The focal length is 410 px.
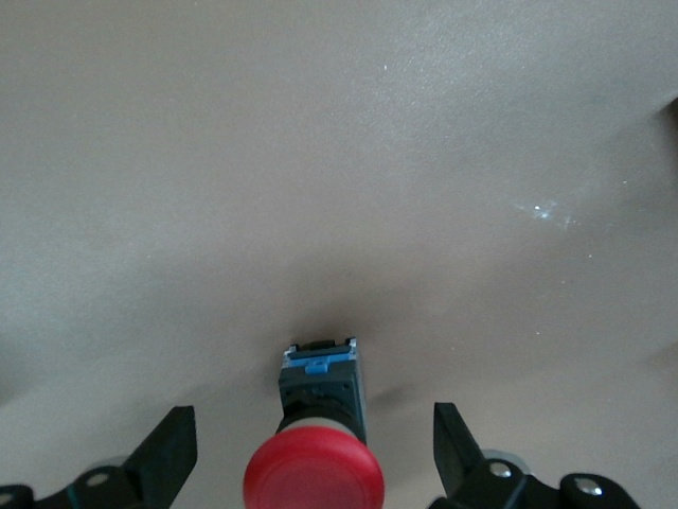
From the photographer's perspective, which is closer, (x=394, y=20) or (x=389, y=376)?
(x=394, y=20)

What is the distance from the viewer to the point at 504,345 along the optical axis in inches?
7.12

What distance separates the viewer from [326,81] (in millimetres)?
163

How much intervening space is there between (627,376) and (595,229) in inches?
2.75

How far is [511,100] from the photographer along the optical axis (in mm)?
164

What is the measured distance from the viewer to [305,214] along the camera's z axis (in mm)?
171

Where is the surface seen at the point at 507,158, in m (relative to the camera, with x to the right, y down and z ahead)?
(0.068, -0.041, 0.168)

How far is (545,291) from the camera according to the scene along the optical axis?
177 mm

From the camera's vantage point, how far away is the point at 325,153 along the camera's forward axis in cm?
16.7

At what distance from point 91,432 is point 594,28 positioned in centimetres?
27.5

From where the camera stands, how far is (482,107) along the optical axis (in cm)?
16.5

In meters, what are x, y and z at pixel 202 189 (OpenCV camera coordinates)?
(-0.058, -0.029, 0.169)

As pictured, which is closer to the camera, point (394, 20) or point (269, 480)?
point (269, 480)

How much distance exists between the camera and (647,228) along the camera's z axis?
173mm

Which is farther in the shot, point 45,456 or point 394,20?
point 45,456

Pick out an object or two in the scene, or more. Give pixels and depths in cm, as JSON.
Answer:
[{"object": "red button", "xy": [315, 479], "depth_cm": 10.7}]

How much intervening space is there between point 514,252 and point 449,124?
0.060 m

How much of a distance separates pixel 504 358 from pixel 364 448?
9.5cm
